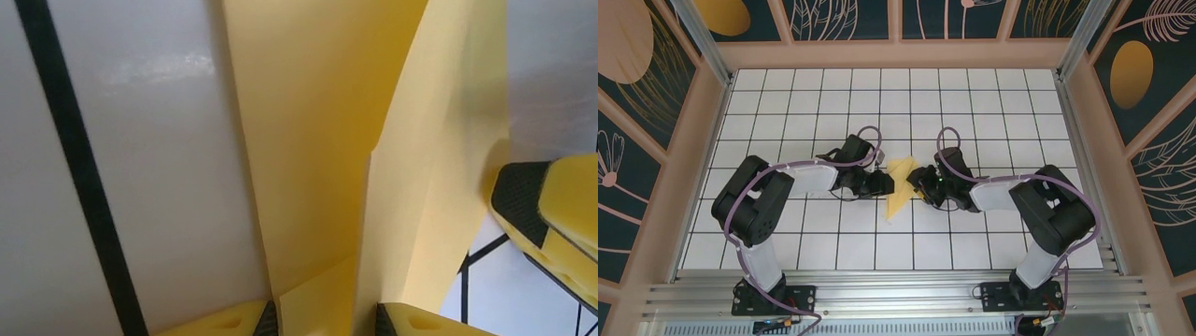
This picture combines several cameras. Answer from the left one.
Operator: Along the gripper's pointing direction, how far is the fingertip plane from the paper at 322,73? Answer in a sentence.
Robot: The approach-axis offset between the TCP and the paper at 322,73 is 0.022 metres.
